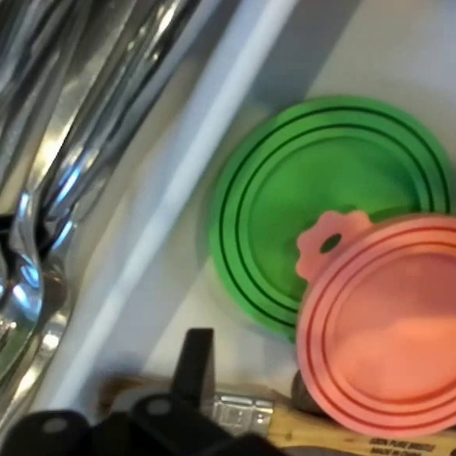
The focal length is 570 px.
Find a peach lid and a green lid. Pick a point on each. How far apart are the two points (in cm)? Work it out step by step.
Peach lid: pixel (417, 306), depth ≈ 20.9 cm
Green lid: pixel (344, 155), depth ≈ 19.1 cm
Difference across the image ≈ 5.9 cm
Depth difference = 20.9 - 19.1 = 1.8 cm
Distance = sqrt(difference across the image^2 + depth difference^2) = sqrt(5.9^2 + 1.8^2) = 6.2 cm
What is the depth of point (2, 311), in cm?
18.8
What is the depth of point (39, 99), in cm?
17.0
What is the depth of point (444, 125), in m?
0.20
